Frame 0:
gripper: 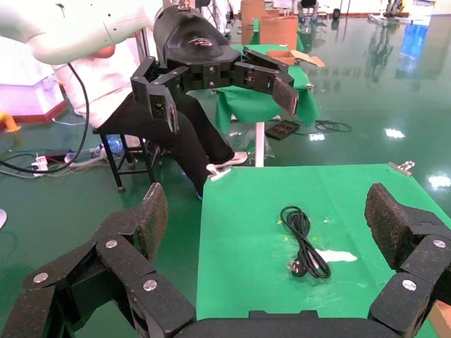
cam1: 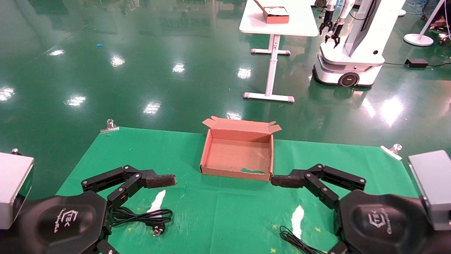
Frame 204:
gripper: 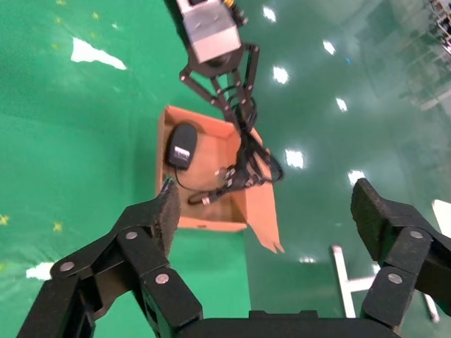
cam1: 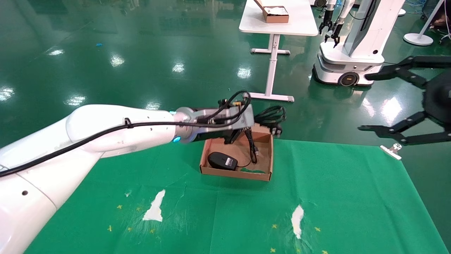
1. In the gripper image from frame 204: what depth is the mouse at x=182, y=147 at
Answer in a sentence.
Its depth is about 2.1 ft.
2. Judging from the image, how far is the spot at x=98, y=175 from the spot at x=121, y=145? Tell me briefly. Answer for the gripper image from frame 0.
Around 0.9 ft.
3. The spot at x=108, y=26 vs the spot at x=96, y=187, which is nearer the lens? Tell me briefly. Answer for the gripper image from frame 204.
The spot at x=96, y=187, I think.
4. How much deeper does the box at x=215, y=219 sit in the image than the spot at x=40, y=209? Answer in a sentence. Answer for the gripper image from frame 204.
The box at x=215, y=219 is farther by 0.6 ft.
